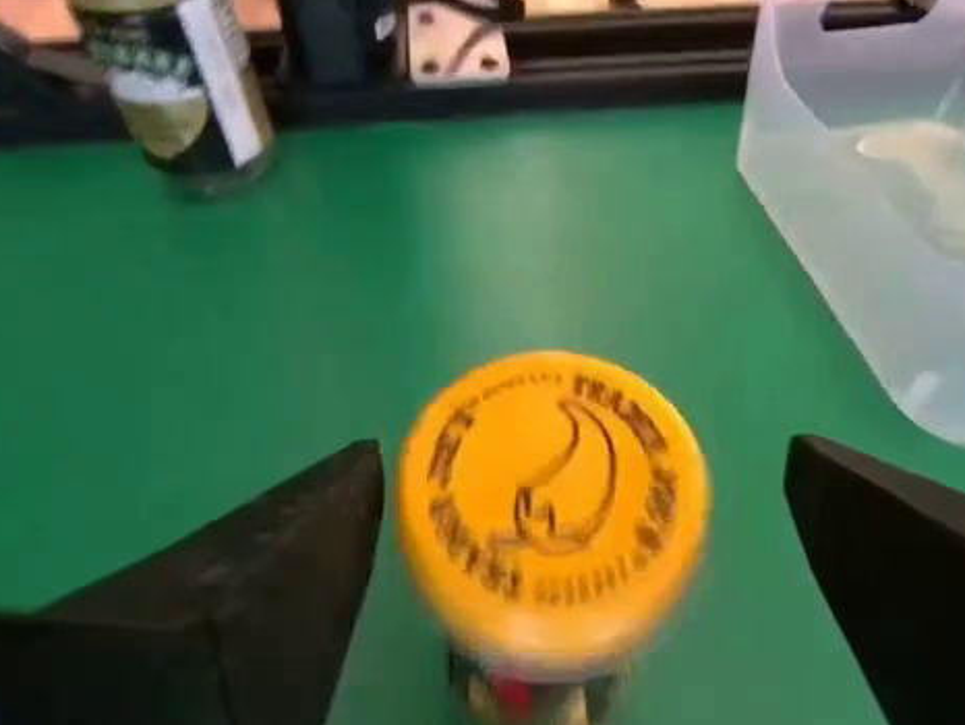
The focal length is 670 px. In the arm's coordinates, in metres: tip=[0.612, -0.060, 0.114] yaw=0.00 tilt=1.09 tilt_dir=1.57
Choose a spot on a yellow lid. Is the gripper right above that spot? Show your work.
Yellow lid: pixel (553, 506)
Spot straight below the gripper: (578, 471)
Error right in the picture ≈ -0.004 m
Error up in the picture ≈ -0.008 m
Picture right, in the arm's axes = (cos(yaw), sin(yaw)) = (cos(0.00), sin(0.00)) = (1.000, 0.000)
Picture up, in the arm's axes = (-sin(yaw), cos(yaw)) = (0.000, 1.000)
Move = error right × picture right + error up × picture up = -0.004 × (1.000, 0.000) + (-0.008) × (0.000, 1.000) = (-0.004, -0.008) m
Goal = tip + move = (0.612, -0.060) + (-0.004, -0.008) = (0.608, -0.068) m
Distance to move = √((-0.004)² + (-0.008)²) = 0.009 m
Lined up (within 0.02 m)? 0.009 < 0.02, so yes
